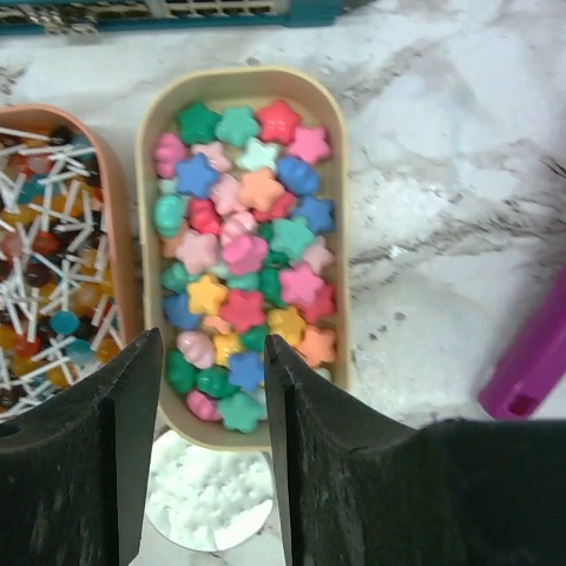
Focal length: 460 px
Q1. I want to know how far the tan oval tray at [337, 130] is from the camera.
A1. I'd estimate 222 millimetres.

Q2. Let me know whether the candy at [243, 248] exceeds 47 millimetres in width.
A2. No

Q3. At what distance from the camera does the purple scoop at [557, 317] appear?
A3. It's 230 millimetres away.

